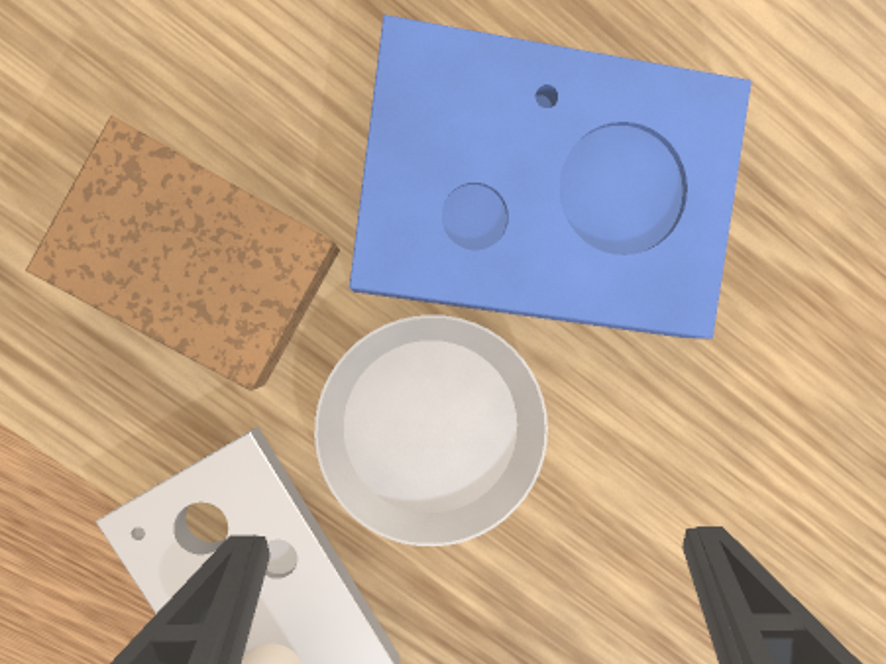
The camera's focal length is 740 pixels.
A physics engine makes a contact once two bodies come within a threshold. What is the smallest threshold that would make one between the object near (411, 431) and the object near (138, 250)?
Around 21 millimetres.
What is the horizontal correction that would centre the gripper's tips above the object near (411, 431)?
Around 6 millimetres.
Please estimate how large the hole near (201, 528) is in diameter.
Around 20 millimetres.
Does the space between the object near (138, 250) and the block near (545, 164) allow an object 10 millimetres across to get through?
No.
